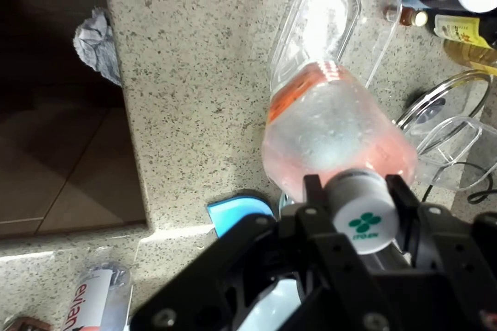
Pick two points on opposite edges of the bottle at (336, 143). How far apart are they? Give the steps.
Real size ≈ 7.4 cm
Edge pixels: (285, 192), (377, 105)
Size in the image = √((377 − 285)² + (192 − 105)²) = 127 px
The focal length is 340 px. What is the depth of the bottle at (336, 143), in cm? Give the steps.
Depth = focal length × real size / size in the image = 340 × 7.4 / 127 = 19.8 cm
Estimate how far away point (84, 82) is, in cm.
117.7
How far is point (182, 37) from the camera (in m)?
0.438
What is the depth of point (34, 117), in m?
1.048
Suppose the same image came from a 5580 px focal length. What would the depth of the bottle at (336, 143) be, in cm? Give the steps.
Depth = focal length × real size / size in the image = 5580 × 7.4 / 127 = 325.1 cm
